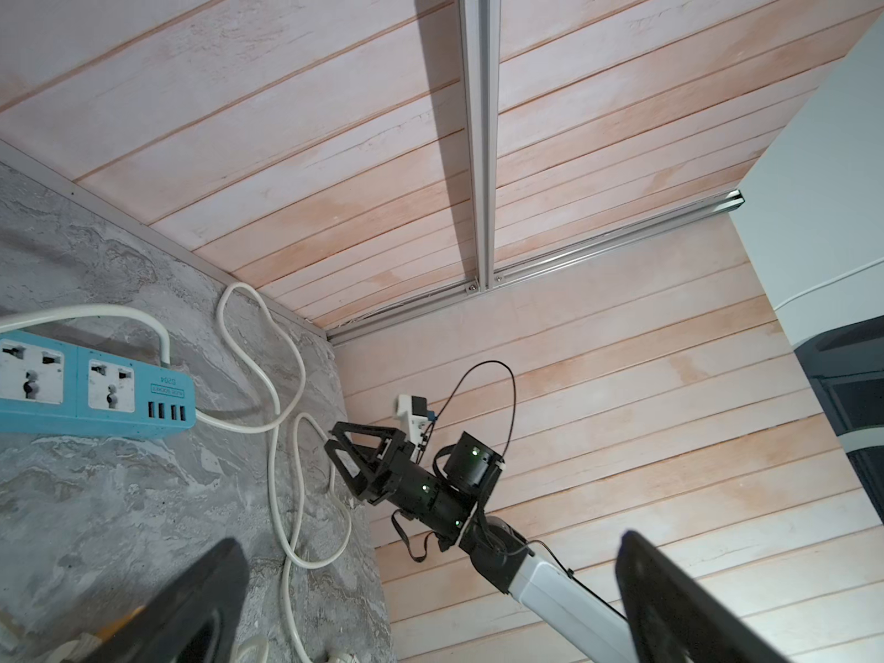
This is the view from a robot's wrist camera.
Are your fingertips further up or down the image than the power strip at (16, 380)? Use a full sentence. In the image, the fingertips appear further down.
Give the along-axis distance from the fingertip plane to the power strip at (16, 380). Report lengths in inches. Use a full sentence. Depth-wise, along the approach, the power strip at (16, 380) lies in front of the fingers by 5in.
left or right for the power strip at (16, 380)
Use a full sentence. Relative to my fingers, the power strip at (16, 380) is on my left.
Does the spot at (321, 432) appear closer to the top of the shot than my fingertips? Yes.
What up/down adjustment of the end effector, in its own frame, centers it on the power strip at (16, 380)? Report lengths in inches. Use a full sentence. The TCP, moving up or down in the tool frame to center on the power strip at (16, 380), needs to go 1in down.
